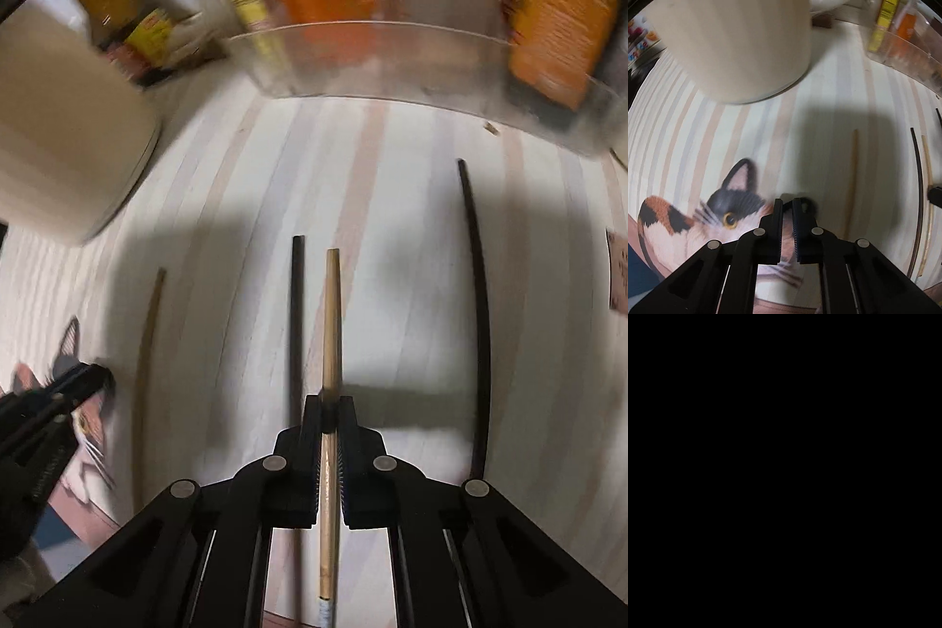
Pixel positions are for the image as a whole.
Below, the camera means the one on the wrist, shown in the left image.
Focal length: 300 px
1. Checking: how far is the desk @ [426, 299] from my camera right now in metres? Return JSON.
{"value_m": 0.122}
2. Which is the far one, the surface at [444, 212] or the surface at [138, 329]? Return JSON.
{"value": "surface at [138, 329]"}
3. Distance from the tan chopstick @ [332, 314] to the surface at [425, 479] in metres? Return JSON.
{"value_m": 0.073}
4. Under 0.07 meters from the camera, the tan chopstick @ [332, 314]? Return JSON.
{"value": false}
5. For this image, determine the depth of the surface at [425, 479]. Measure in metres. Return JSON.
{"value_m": 0.065}
